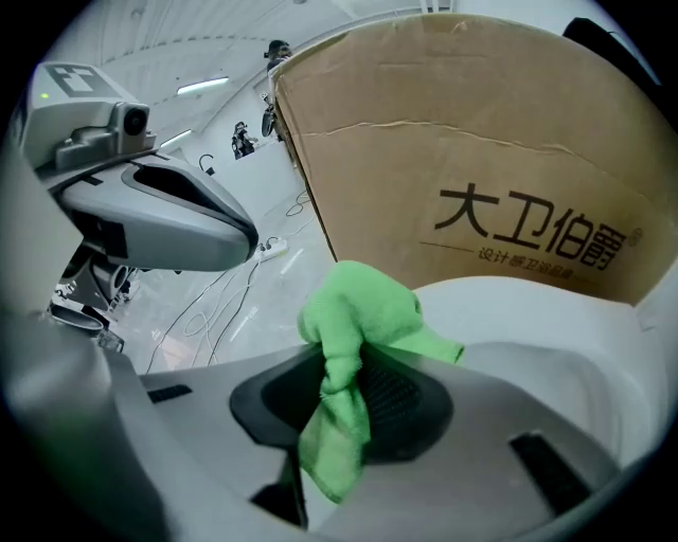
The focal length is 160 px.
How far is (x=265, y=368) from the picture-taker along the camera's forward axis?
0.219 ft

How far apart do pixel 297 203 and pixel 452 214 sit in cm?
146.2

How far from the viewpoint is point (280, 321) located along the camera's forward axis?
2.119 feet

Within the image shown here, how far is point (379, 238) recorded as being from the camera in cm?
29.3

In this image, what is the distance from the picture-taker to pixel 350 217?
292 mm

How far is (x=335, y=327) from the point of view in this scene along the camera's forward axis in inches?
4.00

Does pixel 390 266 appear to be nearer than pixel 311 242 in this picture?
Yes

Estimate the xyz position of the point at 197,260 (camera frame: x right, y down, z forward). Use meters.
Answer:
(-0.069, -0.003, 0.062)

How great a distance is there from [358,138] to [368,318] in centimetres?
22.0

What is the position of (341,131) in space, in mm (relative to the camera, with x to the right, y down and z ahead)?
(1, -186, 181)

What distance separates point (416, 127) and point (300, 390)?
0.264 metres

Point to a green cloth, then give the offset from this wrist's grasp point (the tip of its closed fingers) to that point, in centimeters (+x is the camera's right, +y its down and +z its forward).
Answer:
(355, 328), offset (1.7, -1.2, -0.3)

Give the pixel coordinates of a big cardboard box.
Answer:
[478,159]

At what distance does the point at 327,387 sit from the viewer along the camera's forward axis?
0.310ft

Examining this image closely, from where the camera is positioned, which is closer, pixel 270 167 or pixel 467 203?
pixel 467 203

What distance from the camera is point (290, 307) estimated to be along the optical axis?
0.682m

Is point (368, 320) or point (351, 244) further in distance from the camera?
point (351, 244)

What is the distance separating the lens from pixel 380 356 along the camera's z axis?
0.085 meters

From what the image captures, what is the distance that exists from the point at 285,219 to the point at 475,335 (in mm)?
1373
